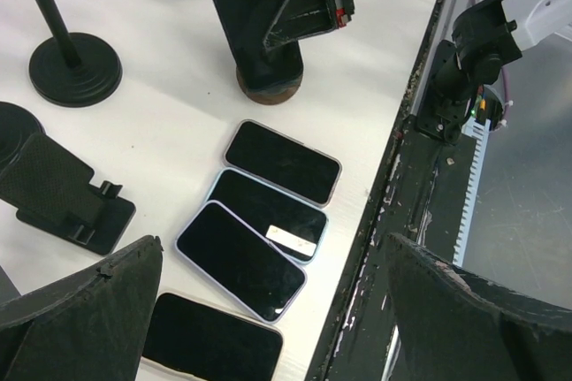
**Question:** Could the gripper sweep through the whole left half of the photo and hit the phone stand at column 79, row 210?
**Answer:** yes

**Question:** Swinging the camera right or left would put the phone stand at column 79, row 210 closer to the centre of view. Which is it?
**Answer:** left

